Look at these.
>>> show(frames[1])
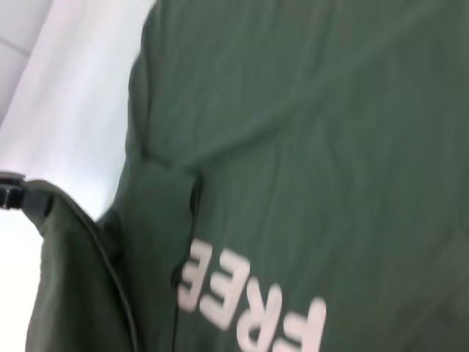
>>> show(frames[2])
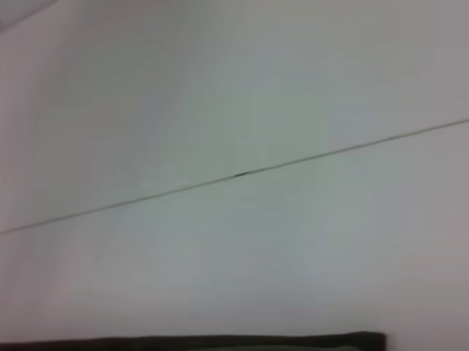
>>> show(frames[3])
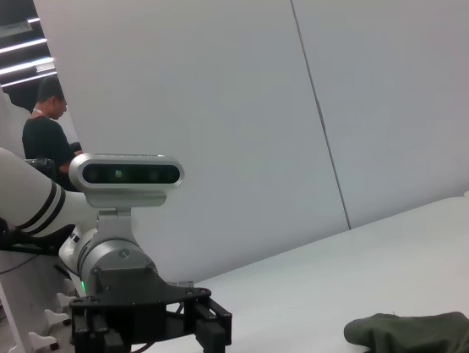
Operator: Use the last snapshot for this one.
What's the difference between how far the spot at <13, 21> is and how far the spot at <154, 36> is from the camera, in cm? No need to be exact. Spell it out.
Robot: three hundred thirty centimetres
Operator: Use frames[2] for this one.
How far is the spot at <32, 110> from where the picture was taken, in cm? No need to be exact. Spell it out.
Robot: seventy-two centimetres
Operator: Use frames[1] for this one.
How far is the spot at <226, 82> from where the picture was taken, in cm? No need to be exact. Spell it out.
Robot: forty-four centimetres
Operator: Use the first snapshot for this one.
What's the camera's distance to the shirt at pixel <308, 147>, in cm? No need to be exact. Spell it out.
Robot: thirty-five centimetres
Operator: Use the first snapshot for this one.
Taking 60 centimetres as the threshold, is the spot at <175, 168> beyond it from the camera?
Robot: no
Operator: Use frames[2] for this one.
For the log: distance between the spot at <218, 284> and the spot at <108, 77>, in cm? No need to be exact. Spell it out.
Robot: forty-three centimetres
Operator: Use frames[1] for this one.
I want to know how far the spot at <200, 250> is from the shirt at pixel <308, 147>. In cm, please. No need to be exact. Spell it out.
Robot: thirteen centimetres
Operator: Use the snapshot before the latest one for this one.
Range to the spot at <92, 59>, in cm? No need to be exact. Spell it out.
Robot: seventy-three centimetres
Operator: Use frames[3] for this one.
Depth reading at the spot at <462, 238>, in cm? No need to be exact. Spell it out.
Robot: sixty-nine centimetres
